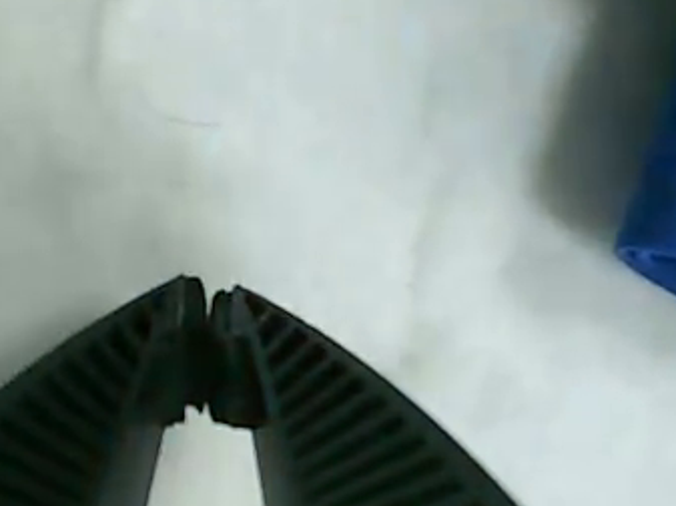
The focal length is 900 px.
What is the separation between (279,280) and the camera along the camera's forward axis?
13.9 centimetres

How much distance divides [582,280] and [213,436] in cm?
6.4

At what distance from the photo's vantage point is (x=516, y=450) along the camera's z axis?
0.148 m

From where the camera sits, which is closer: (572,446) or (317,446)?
(317,446)

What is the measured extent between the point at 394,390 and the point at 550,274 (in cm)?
5.0

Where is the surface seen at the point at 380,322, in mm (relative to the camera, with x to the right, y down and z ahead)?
(6, 11, 143)

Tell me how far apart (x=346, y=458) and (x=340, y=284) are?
0.152 ft

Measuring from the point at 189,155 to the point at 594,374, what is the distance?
7.3 cm

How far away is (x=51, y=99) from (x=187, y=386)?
0.156ft

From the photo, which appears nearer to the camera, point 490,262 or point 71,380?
point 71,380

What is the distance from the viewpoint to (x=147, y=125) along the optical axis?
0.134 m

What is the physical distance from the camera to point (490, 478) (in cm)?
9.6

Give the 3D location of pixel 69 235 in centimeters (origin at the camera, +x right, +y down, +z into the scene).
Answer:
(-4.0, -0.2, 13.2)

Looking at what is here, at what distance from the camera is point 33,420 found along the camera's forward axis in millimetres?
100

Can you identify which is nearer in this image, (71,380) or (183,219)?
(71,380)

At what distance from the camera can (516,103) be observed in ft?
0.482

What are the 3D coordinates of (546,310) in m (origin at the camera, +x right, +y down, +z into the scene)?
(0.033, 0.009, 0.148)

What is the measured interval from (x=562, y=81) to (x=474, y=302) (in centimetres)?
3.9

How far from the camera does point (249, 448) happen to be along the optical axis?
0.138 meters

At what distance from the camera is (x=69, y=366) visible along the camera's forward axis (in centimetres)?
11.0

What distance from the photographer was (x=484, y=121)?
14.6 cm
